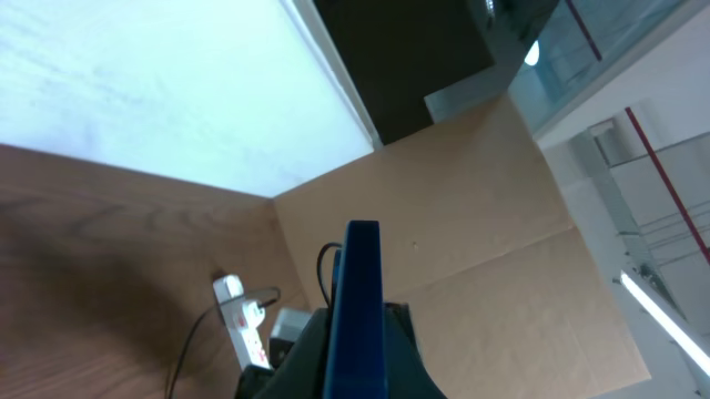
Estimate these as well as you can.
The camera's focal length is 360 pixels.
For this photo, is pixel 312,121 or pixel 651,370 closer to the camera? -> That's pixel 312,121.
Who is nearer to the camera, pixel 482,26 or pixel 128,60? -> That would be pixel 128,60.
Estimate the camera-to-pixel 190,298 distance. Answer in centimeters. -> About 59.8 centimeters.
